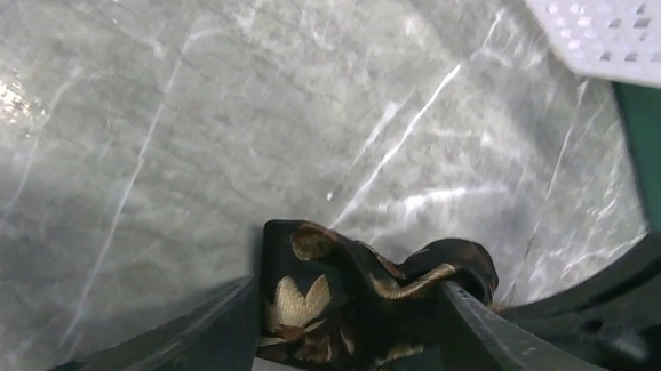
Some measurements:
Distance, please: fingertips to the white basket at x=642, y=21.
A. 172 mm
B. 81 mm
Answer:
A.
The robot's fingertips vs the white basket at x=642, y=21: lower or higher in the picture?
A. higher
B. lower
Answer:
B.
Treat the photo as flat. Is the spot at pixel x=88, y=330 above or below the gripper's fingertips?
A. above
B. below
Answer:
B.
